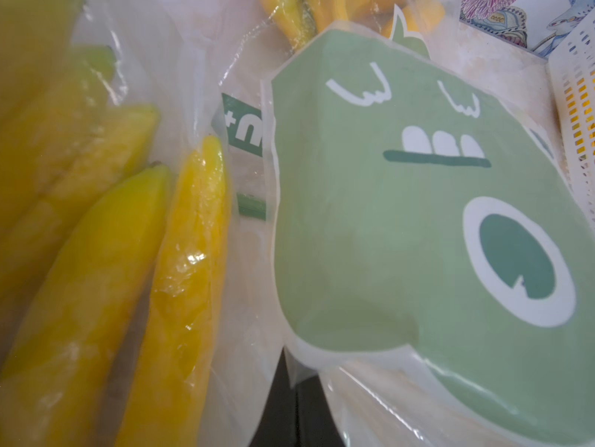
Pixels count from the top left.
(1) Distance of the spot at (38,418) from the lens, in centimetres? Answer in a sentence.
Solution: Along the camera's viewing axis, the spot at (38,418) is 9.0 cm out.
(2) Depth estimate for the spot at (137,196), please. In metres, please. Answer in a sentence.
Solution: The spot at (137,196) is at a depth of 0.111 m.
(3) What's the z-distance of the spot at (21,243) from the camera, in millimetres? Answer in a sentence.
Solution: In this image, the depth of the spot at (21,243) is roughly 95 mm.
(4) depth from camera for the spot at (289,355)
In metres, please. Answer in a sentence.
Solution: Along the camera's viewing axis, the spot at (289,355) is 0.087 m out.
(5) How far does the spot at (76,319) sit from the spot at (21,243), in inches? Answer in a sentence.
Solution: The segment joining the spot at (21,243) and the spot at (76,319) has a length of 1.3 in.
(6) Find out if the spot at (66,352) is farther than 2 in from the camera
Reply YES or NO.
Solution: YES.
